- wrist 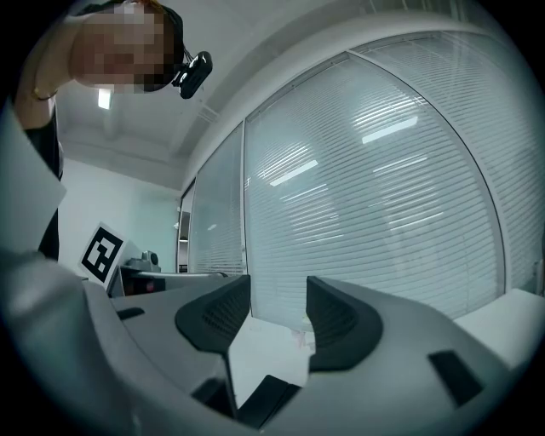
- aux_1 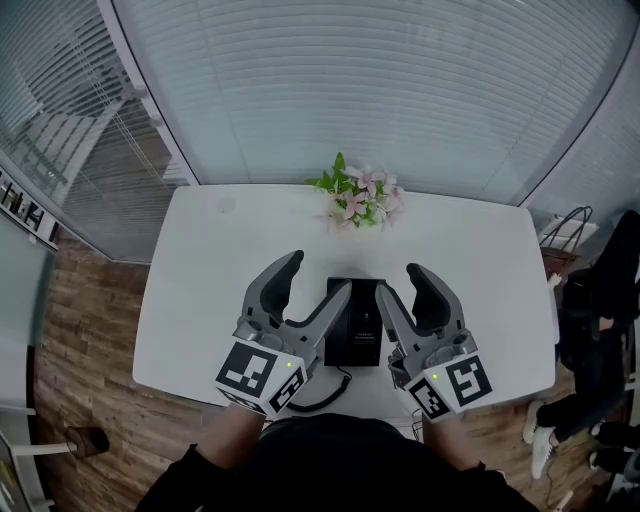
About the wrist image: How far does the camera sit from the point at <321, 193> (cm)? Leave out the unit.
49.1

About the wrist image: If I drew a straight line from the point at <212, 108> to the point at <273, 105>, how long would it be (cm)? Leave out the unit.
148.8

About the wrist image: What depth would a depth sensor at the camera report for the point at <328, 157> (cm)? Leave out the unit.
49.8

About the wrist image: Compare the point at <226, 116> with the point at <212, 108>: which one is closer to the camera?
point at <226, 116>

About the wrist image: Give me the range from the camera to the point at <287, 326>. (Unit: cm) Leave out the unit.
44.9

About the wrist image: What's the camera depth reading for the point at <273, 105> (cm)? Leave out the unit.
85.1

